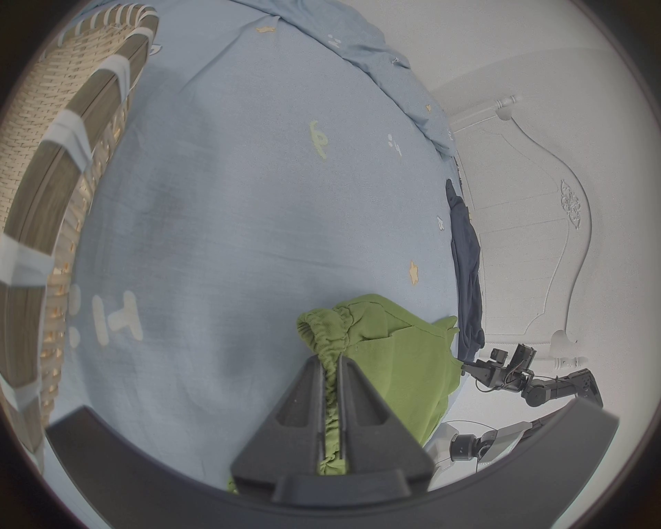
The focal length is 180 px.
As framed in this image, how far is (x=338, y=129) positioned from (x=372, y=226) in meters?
0.132

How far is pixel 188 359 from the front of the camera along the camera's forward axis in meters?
0.082

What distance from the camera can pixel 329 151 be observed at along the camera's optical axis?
0.581 feet

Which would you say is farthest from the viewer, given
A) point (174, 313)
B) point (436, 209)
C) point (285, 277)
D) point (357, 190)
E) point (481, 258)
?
point (481, 258)

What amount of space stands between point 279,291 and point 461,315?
21.05 inches

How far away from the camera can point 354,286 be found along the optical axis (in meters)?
0.177

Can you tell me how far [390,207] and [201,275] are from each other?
24.0cm

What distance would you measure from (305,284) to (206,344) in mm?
82

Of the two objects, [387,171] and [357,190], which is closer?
[357,190]

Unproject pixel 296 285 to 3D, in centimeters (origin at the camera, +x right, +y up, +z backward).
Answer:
(-2.6, -1.6, -13.6)

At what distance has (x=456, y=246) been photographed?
0.463 meters

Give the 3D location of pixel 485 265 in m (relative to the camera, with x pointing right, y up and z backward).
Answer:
(0.751, -0.002, -0.699)

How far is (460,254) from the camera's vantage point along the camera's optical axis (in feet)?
1.515

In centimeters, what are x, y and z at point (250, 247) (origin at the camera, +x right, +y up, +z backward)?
(-5.5, 1.2, -11.7)

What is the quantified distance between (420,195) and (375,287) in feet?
0.832

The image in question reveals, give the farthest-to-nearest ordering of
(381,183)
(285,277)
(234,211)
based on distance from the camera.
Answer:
(381,183) → (285,277) → (234,211)

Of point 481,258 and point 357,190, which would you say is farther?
point 481,258

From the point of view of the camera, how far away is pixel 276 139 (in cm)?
13.6

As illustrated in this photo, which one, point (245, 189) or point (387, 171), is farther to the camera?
point (387, 171)

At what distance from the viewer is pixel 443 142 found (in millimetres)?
512

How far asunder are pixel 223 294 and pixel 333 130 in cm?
21.2

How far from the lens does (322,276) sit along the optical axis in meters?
0.153

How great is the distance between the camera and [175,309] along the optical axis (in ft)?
0.268
